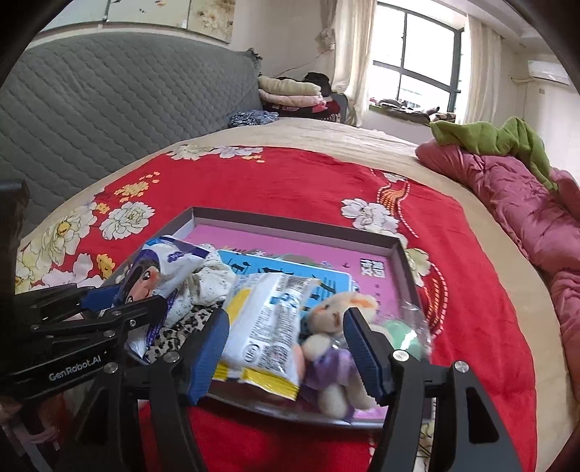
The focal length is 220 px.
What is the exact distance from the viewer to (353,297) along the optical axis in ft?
0.559

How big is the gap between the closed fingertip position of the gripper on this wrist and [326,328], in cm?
4.1

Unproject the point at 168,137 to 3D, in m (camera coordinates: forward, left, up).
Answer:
(0.714, 0.483, 0.470)

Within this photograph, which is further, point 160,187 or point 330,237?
point 160,187

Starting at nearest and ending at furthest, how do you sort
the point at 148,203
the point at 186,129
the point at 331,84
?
1. the point at 148,203
2. the point at 186,129
3. the point at 331,84

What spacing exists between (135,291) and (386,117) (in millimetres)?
2887

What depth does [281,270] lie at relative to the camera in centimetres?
25.1

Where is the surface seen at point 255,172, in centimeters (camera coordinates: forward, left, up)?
(46.0, 7.1, 17.8)

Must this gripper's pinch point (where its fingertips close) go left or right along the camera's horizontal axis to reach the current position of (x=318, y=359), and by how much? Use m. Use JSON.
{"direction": "right", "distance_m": 0.020}

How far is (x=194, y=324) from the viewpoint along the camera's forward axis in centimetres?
15.2

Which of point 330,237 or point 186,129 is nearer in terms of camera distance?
point 330,237

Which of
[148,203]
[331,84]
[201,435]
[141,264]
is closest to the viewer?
[201,435]

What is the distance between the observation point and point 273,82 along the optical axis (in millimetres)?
1391

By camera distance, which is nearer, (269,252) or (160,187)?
(269,252)

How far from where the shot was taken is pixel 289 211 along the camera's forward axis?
0.355 meters

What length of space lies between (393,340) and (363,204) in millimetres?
298

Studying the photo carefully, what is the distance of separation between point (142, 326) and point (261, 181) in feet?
1.182

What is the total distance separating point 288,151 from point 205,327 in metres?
0.552

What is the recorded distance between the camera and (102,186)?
41.2 centimetres

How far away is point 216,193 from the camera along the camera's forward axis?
1.269 feet

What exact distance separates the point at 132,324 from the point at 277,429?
4.81 inches

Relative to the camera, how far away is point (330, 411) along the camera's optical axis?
0.361 feet

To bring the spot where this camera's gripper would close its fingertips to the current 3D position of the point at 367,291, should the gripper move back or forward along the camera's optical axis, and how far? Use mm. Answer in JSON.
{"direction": "forward", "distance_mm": 103}

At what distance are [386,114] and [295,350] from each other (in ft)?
9.397

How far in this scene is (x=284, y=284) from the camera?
168 mm

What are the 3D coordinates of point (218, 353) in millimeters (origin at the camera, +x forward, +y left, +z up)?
(94, 33, -47)

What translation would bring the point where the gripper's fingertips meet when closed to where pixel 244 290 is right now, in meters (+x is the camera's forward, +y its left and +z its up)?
(0.036, 0.034, 0.009)
